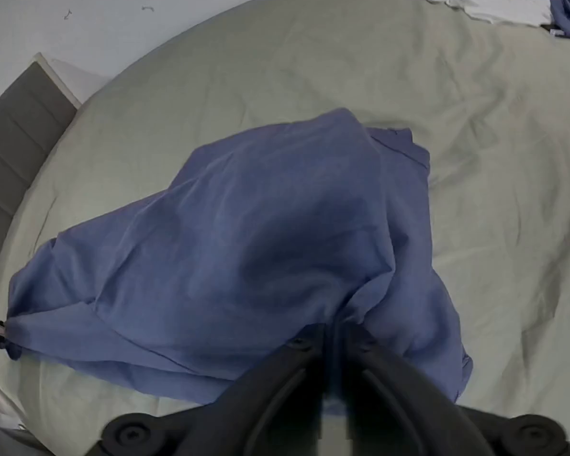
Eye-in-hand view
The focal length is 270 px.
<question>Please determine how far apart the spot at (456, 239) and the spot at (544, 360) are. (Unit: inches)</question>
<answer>3.6</answer>
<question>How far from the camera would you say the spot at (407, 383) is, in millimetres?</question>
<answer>64</answer>
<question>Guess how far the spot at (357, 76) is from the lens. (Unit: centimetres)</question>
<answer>25.2</answer>
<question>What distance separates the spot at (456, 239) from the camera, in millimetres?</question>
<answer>142</answer>
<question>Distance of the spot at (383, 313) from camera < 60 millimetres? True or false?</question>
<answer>false</answer>
